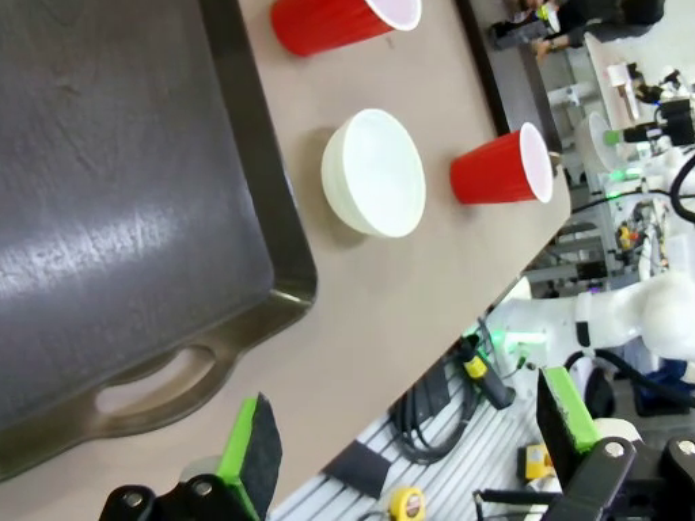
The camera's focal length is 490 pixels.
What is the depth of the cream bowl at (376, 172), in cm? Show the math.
Actual size ≈ 11.1 cm
Edges: (373, 109), (373, 235)
Apparent size = 235 − 109 = 126 px
Distance from the camera = focal length × actual size ÷ apparent size = 490 × 11.1 ÷ 126 = 43.2 cm
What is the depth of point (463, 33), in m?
0.741
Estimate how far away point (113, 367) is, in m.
0.256
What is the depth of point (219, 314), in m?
0.330
